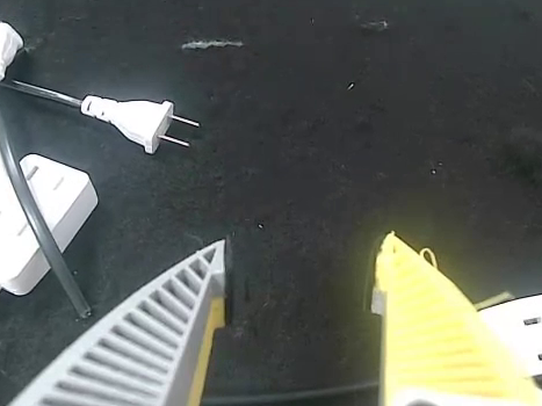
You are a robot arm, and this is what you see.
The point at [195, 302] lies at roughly 100mm from the camera.
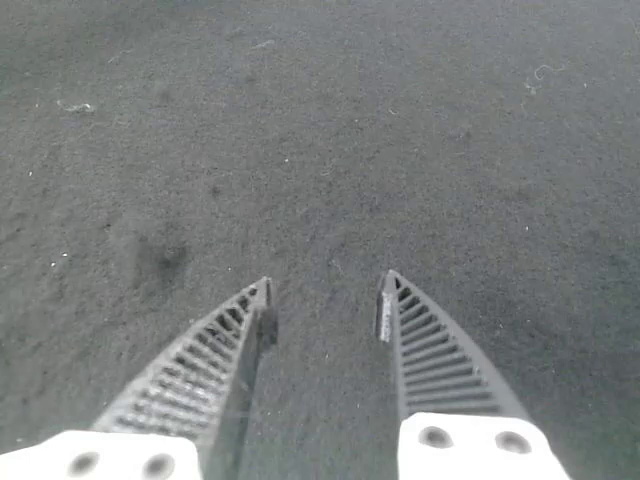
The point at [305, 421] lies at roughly 175mm from the camera.
